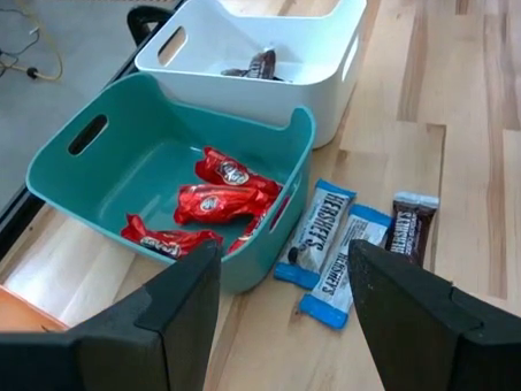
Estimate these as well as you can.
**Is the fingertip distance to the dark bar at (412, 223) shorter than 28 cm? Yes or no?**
Yes.

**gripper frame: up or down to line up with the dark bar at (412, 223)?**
Down.

